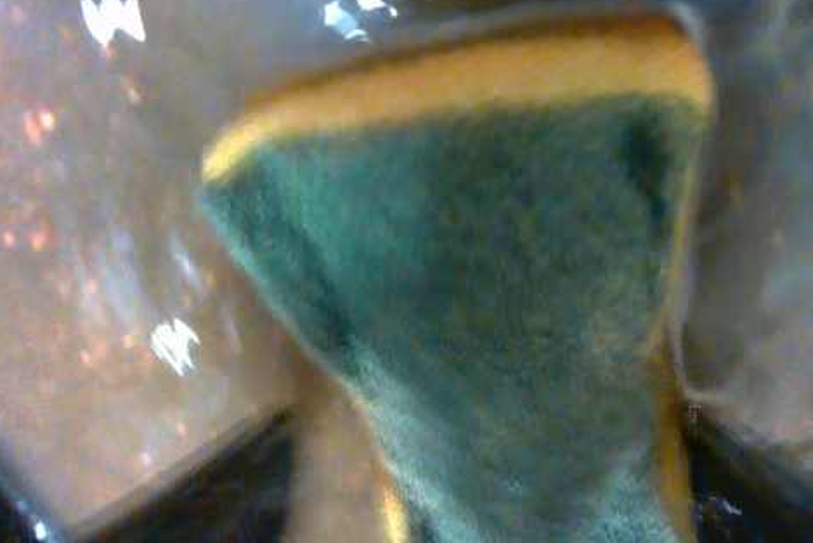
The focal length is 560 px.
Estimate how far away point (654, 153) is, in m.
0.075
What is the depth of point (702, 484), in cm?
8.6
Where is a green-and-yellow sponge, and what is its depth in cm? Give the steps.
Pixel: (458, 266)
Endpoints: (250, 274), (678, 274)
Size in the image = 678 - 250 = 428 px
Physical size: about 6.6 cm
Distance from the camera = focal length * physical size / size in the image = 560 * 6.6 / 428 = 8.6 cm
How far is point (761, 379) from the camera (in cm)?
9.3
